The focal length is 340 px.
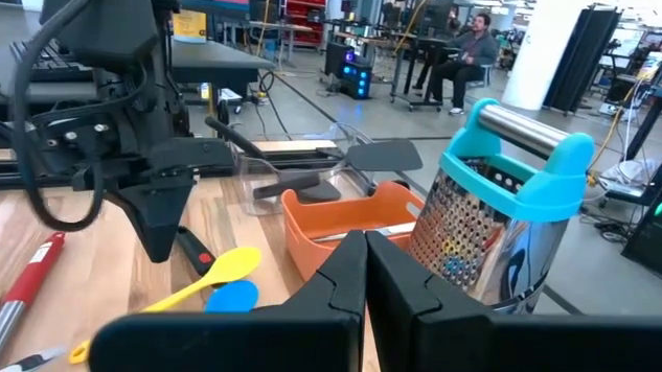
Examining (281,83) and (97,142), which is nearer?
(97,142)

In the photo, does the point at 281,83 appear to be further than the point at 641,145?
Yes

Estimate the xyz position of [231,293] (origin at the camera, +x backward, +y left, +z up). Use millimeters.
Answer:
(-377, 110, -119)

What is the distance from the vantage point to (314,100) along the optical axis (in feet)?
14.681

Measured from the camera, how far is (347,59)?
4725mm

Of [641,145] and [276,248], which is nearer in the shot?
[276,248]

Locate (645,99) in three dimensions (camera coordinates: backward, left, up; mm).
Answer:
(-2727, -2550, 699)

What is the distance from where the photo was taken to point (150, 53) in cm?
25.6

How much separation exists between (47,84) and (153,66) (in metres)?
0.767

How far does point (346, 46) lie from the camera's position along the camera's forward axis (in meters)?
4.745

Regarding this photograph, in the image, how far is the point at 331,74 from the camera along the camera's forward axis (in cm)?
507.9

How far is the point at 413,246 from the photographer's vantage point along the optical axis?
15.15 inches

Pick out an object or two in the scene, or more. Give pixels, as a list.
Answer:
- table [244,248]

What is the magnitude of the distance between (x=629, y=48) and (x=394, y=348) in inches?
258.84

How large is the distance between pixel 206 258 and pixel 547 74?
5915 millimetres

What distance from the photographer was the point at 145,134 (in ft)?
0.878

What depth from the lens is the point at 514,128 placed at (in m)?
0.296

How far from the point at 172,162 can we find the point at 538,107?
603.3 centimetres
